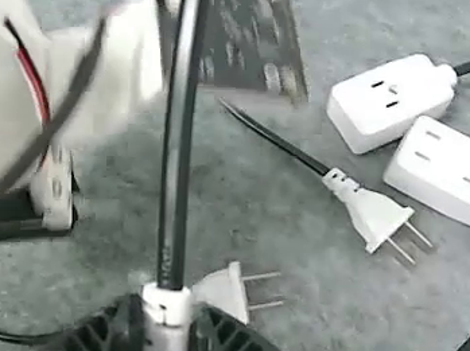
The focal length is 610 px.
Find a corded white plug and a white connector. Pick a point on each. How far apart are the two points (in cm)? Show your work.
Corded white plug: pixel (221, 288), depth ≈ 24.1 cm
White connector: pixel (376, 105), depth ≈ 27.2 cm
Gap across the image ≈ 10.5 cm
Depth gap = 27.2 - 24.1 = 3.1 cm
Distance = √(gap across the image² + depth gap²) = √(10.5² + 3.1²) = 10.9 cm
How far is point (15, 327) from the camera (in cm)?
24.8
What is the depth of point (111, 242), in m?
0.263
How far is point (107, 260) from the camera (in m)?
0.260
